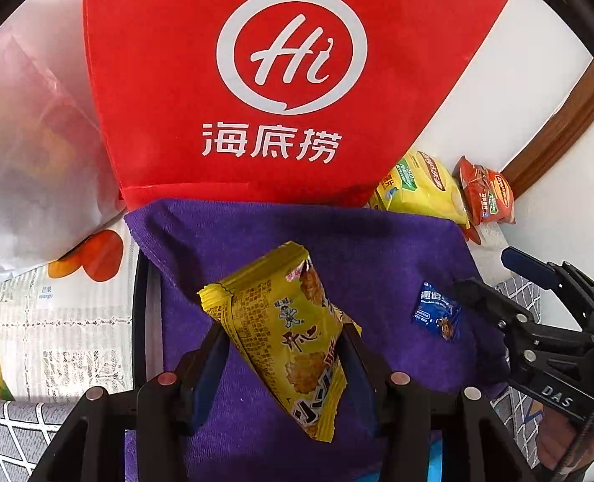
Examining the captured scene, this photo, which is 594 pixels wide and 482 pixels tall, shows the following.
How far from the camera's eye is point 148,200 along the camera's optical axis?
0.175 metres

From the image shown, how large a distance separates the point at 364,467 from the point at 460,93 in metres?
0.426

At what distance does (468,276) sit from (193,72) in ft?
1.058

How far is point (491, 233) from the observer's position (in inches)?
15.13

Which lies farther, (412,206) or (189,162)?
(412,206)

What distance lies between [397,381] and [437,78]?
0.180 m

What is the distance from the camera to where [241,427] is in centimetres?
13.5

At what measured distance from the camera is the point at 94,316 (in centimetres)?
14.7

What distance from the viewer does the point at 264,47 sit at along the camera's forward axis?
0.107 meters

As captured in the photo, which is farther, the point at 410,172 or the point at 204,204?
the point at 410,172

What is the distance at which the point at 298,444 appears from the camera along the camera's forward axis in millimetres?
135

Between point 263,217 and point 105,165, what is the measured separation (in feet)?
0.478

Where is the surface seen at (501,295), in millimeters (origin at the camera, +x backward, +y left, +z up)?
(-113, -120, -28)

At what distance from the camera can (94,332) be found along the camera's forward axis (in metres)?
0.140

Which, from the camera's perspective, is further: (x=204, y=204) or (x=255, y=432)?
(x=204, y=204)

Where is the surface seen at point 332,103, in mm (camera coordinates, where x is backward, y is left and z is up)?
(-147, -24, 88)

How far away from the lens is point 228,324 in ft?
0.309
